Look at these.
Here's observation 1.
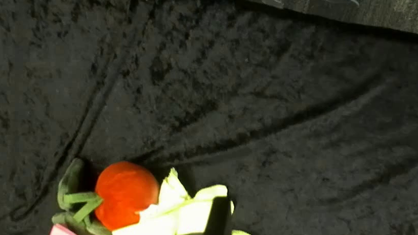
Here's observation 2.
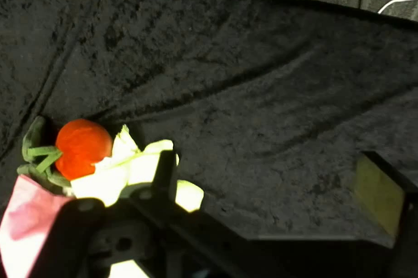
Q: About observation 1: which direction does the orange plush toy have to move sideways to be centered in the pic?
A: Right
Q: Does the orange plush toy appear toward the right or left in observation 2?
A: Left
